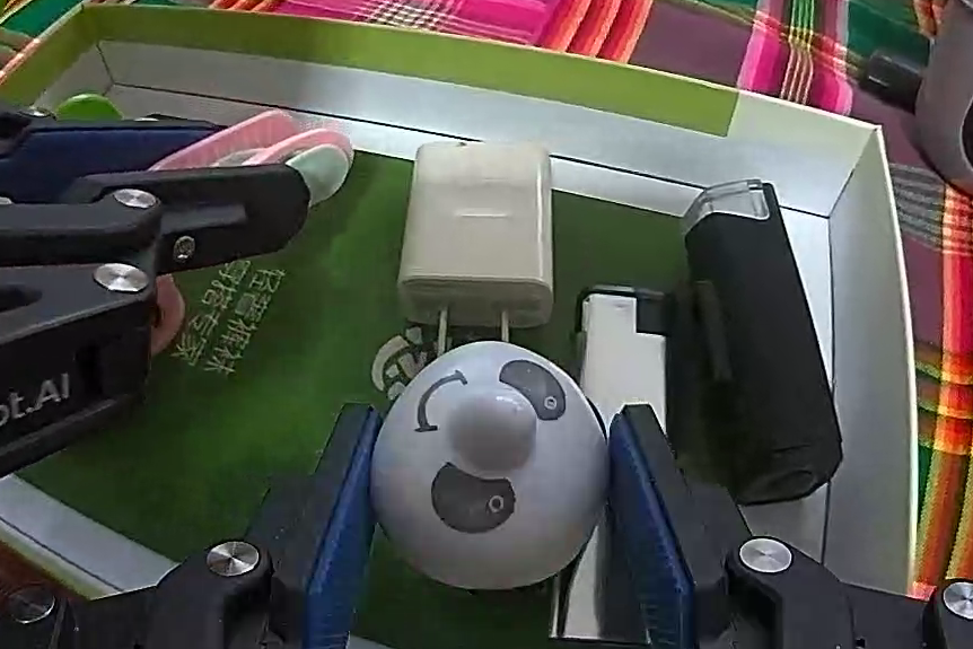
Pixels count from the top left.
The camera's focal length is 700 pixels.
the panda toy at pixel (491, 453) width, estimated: 3.8 centimetres
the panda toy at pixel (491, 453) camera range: 10.2 centimetres
